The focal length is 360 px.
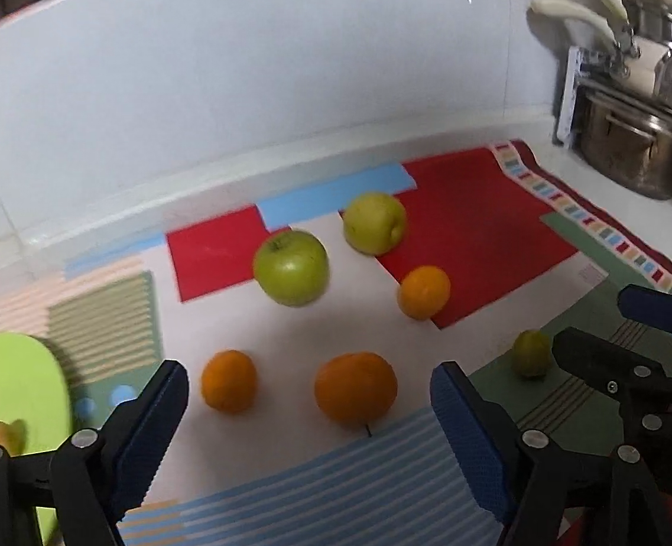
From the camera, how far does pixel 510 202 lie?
13.34 inches

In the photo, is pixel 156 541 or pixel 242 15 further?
pixel 242 15

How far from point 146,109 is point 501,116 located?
16.79 inches

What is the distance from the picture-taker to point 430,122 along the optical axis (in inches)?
15.08

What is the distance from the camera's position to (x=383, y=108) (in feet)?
1.147

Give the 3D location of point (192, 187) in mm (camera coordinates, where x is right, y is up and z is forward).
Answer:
(-128, 77, 301)

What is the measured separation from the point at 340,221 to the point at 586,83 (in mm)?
430

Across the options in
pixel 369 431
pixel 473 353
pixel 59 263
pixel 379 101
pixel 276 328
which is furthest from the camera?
pixel 379 101

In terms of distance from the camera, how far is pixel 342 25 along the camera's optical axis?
0.906 ft

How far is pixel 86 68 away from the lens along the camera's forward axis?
0.657 feet

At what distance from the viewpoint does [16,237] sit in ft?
0.792

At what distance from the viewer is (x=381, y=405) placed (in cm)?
16.5

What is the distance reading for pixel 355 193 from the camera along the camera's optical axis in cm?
33.9

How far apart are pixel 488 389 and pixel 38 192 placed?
0.378 meters

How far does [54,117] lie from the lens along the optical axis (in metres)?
0.208

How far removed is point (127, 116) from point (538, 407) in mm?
360

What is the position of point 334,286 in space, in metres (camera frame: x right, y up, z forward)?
(-0.001, -0.010, 0.262)

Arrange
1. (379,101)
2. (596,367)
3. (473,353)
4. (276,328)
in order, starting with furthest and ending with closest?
1. (379,101)
2. (276,328)
3. (473,353)
4. (596,367)

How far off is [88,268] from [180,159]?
0.129 meters

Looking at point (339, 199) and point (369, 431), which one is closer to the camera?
point (369, 431)

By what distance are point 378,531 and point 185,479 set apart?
0.327 ft

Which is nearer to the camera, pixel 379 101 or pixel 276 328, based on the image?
pixel 276 328

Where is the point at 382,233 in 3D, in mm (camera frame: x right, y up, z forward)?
(34, 29, 262)
